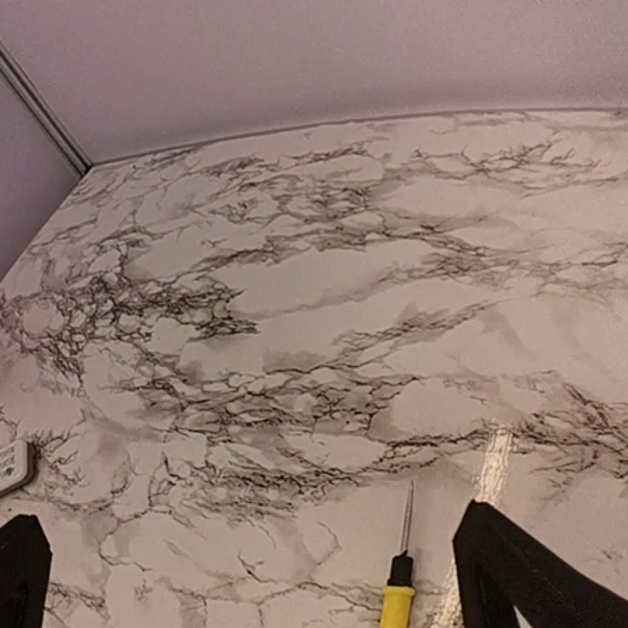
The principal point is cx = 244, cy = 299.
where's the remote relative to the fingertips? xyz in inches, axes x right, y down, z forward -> (-9.5, 4.7, 13.1)
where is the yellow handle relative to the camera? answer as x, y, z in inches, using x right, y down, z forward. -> (3.3, 6.5, 8.8)
